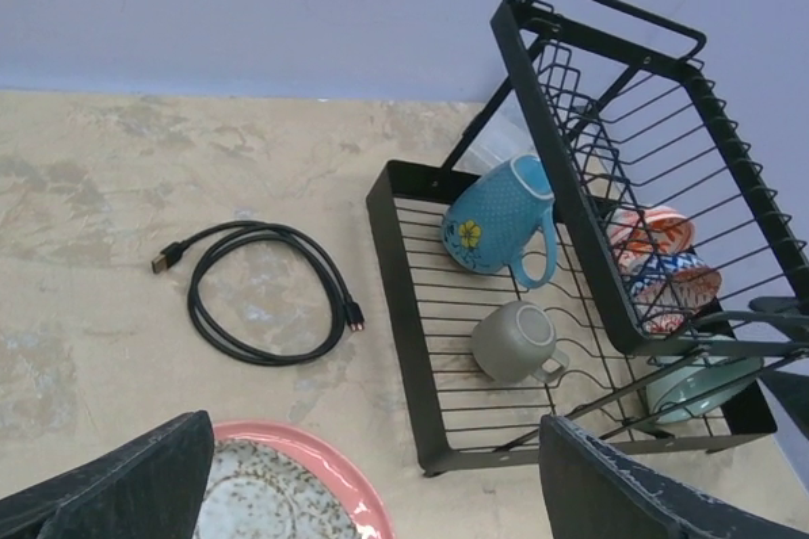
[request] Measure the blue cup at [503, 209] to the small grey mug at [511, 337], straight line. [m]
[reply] Around 0.118 m, point to point.
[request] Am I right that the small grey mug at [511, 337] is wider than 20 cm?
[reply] no
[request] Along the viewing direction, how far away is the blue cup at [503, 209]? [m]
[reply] It's 0.526 m away.
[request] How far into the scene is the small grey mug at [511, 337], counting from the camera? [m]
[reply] The camera is 0.501 m from the small grey mug at [511, 337].
